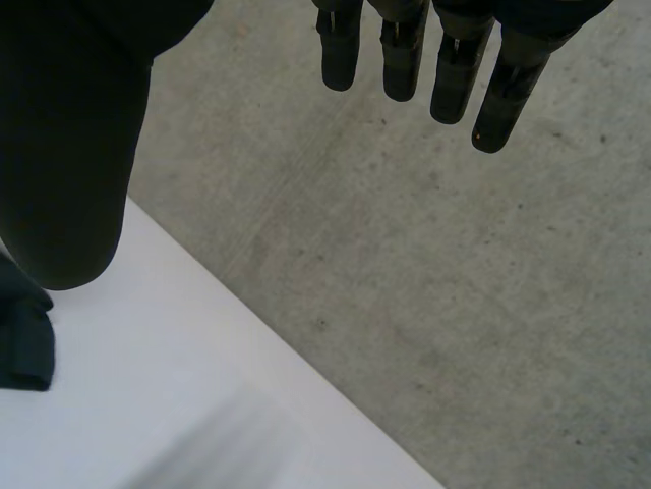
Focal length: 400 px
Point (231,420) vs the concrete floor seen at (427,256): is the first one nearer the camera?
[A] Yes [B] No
[A]

